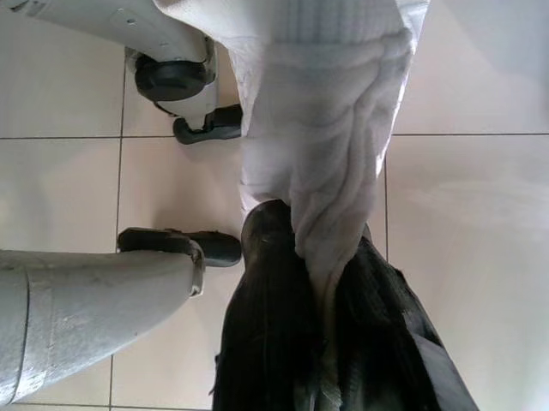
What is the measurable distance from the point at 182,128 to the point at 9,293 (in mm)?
542

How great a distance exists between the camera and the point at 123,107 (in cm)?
75.6

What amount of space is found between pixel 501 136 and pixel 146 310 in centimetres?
73.8

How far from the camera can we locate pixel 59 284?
0.199 metres

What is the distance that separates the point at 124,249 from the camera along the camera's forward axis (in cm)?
37.2

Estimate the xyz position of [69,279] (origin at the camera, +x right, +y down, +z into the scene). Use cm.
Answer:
(-12.5, 4.9, 20.7)

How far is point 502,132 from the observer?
69.0 cm

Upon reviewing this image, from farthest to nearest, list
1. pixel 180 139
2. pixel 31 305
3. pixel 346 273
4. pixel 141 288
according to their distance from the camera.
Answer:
pixel 180 139
pixel 141 288
pixel 31 305
pixel 346 273

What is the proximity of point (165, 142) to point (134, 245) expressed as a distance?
417mm

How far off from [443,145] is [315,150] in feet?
2.352

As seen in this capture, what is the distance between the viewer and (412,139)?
2.286 ft

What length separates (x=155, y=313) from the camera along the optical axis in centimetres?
27.7

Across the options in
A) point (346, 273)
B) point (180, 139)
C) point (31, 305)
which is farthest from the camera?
point (180, 139)

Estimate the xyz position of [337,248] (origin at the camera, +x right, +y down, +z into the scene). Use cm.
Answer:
(1.1, 0.9, 6.2)

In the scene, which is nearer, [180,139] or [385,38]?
[385,38]

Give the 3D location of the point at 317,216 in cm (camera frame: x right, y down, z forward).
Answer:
(0.8, 0.3, 6.5)

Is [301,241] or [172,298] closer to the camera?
[301,241]

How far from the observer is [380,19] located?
0.066m

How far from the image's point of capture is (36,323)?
179 millimetres

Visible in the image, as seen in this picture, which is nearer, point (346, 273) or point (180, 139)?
point (346, 273)

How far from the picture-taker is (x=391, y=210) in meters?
0.696

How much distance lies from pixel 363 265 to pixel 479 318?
772 millimetres
